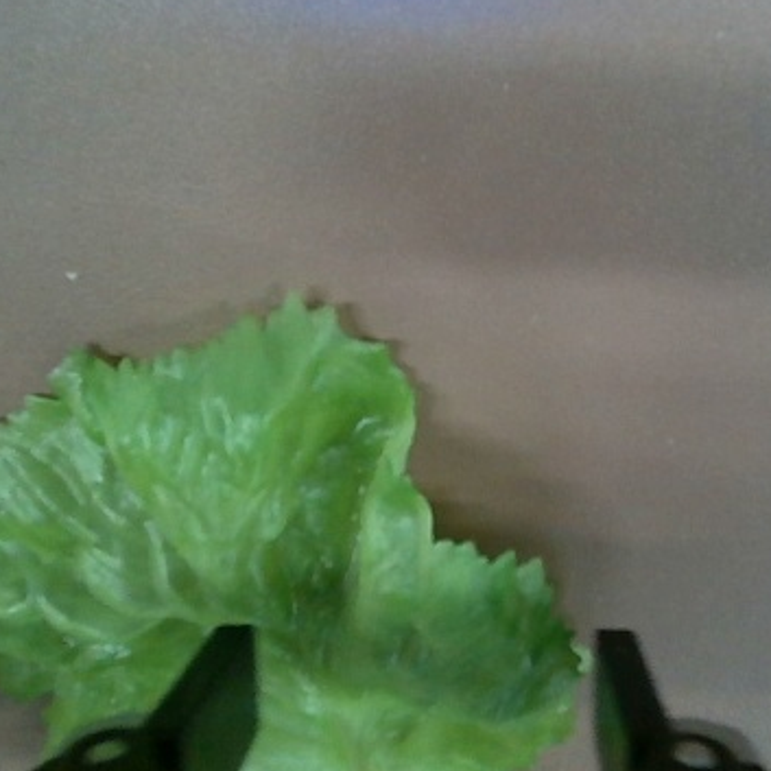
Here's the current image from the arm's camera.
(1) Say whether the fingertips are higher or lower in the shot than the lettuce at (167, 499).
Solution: Lower
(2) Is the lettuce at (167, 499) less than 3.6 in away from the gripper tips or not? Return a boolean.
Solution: True
